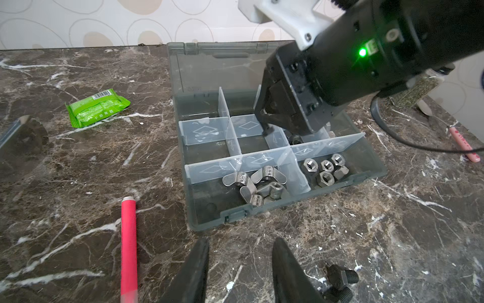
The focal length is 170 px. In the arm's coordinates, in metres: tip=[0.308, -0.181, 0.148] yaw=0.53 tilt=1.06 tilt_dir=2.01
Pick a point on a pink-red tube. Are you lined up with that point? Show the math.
Pink-red tube: pixel (128, 204)
Where the gripper would land, going straight down: (220, 262)
Offset right in the picture ≈ -0.119 m
Offset up in the picture ≈ 0.057 m
Picture right, in the arm's axes = (cos(yaw), sin(yaw)) = (cos(0.53), sin(0.53)) = (0.863, 0.506)
Picture up, in the arm's axes = (-sin(yaw), cos(yaw)) = (-0.506, 0.863)
Move = offset right × picture right + offset up × picture up = -0.119 × (0.863, 0.506) + 0.057 × (-0.506, 0.863) = (-0.132, -0.011) m
New position = tip + move = (0.308, -0.181) + (-0.132, -0.011) = (0.176, -0.192) m
Length of the move = √((-0.132)² + (-0.011)²) = 0.132 m
Lined up (within 0.02 m)? 0.132 ≥ 0.02, so no
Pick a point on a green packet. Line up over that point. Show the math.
Green packet: pixel (93, 108)
Where the gripper would land, going straight down: (220, 262)
Offset right in the picture ≈ -0.213 m
Offset up in the picture ≈ 0.193 m
Picture right, in the arm's axes = (cos(yaw), sin(yaw)) = (cos(0.53), sin(0.53)) = (0.863, 0.506)
Picture up, in the arm's axes = (-sin(yaw), cos(yaw)) = (-0.506, 0.863)
Move = offset right × picture right + offset up × picture up = -0.213 × (0.863, 0.506) + 0.193 × (-0.506, 0.863) = (-0.281, 0.059) m
New position = tip + move = (0.308, -0.181) + (-0.281, 0.059) = (0.027, -0.122) m
Length of the move = √((-0.281)² + 0.059²) = 0.287 m
Lined up already (within 0.02 m)? 0.287 ≥ 0.02, so no
